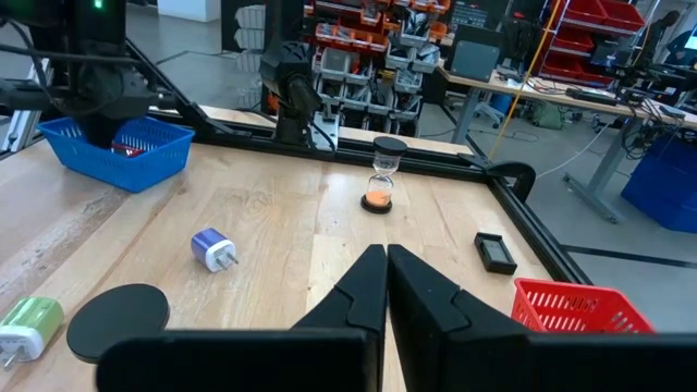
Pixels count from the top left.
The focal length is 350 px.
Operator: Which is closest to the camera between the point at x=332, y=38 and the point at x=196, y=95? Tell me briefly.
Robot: It's the point at x=332, y=38.
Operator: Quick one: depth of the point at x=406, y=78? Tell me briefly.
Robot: The depth is 2.14 m.
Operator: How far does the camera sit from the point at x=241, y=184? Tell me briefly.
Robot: The depth is 0.51 m.
